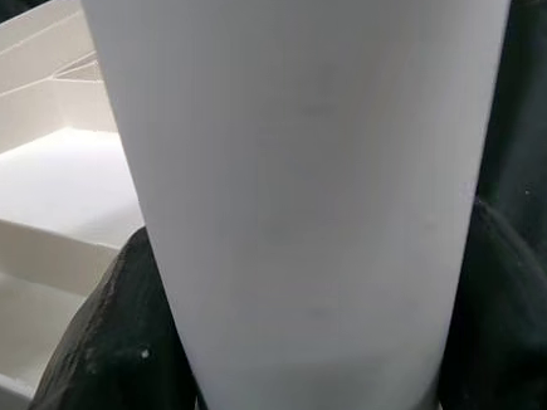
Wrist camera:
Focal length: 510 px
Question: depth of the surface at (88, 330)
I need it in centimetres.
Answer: 6.2 cm

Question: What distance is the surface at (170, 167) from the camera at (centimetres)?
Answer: 5.4 cm

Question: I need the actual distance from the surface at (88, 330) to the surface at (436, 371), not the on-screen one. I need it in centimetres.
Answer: 4.4 cm

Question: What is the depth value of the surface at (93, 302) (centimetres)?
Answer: 6.7 cm

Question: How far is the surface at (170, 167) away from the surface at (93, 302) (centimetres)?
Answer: 2.4 cm

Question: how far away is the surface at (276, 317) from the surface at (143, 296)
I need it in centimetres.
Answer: 1.8 cm

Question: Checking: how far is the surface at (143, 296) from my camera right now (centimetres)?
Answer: 6.3 cm

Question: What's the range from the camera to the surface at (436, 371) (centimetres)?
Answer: 6.7 cm

